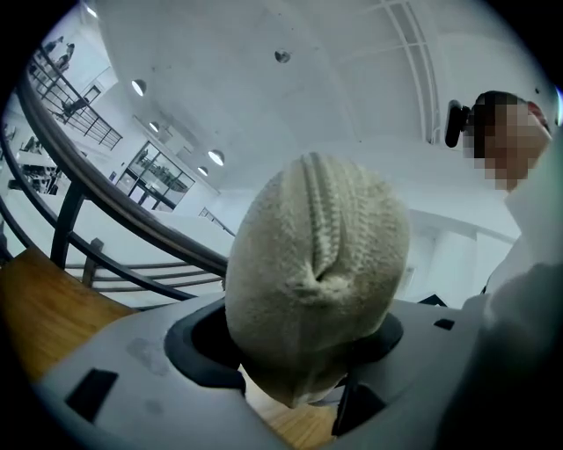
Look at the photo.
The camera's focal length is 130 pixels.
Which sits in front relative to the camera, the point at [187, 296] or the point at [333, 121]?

The point at [187, 296]

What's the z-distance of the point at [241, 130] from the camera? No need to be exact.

3.4 m

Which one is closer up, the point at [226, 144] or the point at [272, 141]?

The point at [272, 141]

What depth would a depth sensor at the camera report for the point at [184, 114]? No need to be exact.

3.3 m

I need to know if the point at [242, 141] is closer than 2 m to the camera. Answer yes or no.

No

